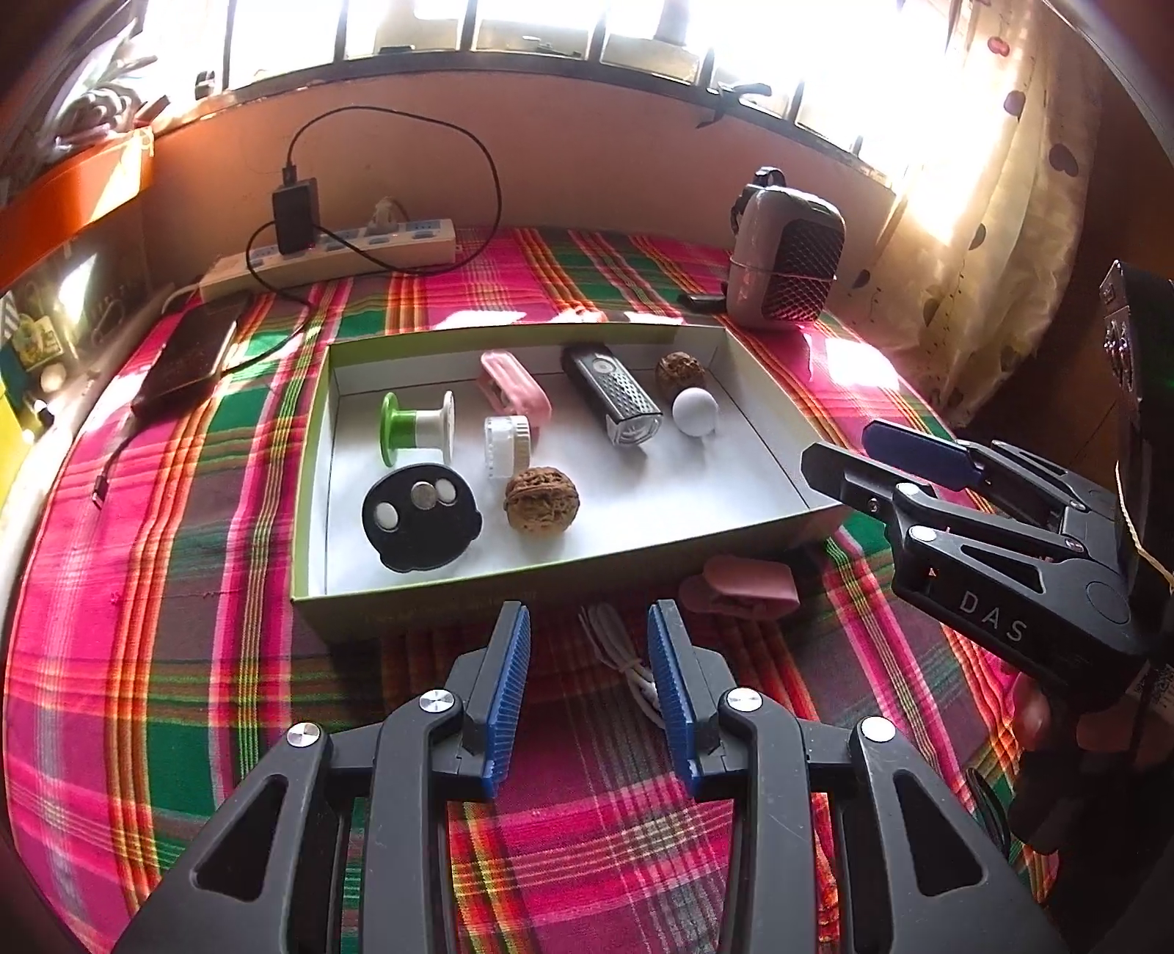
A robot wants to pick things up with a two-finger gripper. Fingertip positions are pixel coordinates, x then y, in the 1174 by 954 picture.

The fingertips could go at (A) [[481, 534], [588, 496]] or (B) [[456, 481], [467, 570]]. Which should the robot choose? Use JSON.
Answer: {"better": "A", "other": "misses"}

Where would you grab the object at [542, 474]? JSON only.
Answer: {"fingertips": [[500, 495], [585, 539]]}

